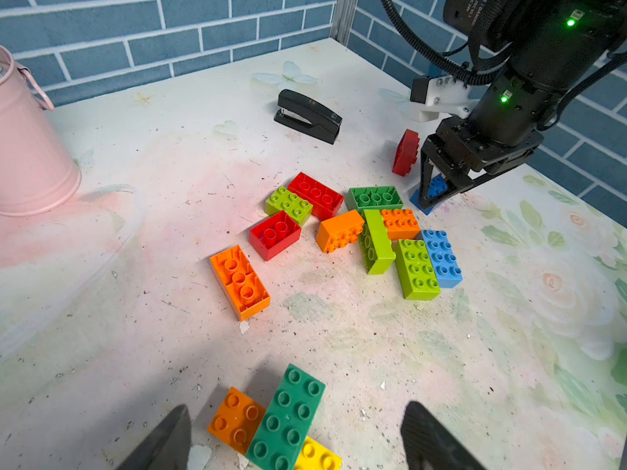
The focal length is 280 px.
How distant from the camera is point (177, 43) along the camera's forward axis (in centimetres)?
46.1

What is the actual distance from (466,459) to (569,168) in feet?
2.05

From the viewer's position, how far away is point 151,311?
9.68 inches

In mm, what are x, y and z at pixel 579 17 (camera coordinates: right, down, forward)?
(185, -142, 213)

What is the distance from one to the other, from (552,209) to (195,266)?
0.52 metres

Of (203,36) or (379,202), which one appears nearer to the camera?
(379,202)

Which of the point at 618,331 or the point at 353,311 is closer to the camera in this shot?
the point at 353,311

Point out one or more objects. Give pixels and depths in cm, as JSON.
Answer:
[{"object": "green brick", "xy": [287, 420], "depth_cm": 18.7}]

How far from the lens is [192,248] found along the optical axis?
0.953 feet

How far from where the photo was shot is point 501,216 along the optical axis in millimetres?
413

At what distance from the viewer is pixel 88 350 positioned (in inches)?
8.58

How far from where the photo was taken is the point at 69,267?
0.830ft

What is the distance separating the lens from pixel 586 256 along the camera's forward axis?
0.40 metres

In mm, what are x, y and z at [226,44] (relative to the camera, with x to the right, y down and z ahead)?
(-163, -329, 520)

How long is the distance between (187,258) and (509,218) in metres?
0.43

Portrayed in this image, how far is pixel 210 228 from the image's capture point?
309mm

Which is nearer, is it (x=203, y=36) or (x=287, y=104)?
(x=287, y=104)

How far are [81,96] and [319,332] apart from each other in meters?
0.48
